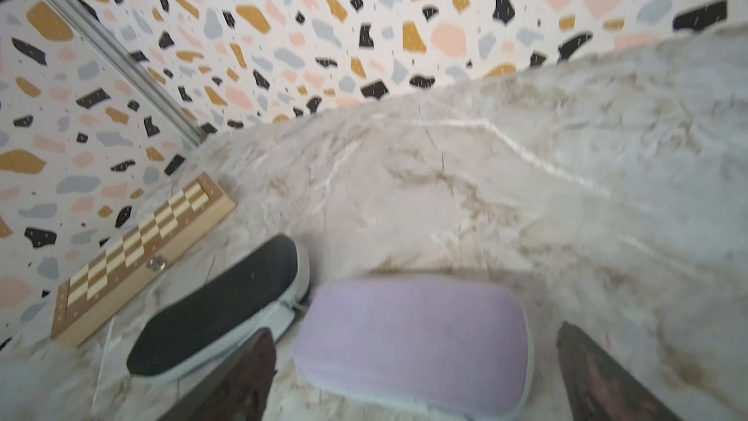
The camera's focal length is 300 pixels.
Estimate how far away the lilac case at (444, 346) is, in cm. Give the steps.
True span: about 17.3 cm
Endpoints: (307, 312), (533, 368)
Span in the image = sqrt((533 - 307)^2 + (368 - 312)^2) = 233 px
Depth = focal length * true span / span in the image = 300 * 17.3 / 233 = 22.3 cm
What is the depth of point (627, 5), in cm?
41.1
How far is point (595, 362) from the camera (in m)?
0.077
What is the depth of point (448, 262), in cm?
28.7
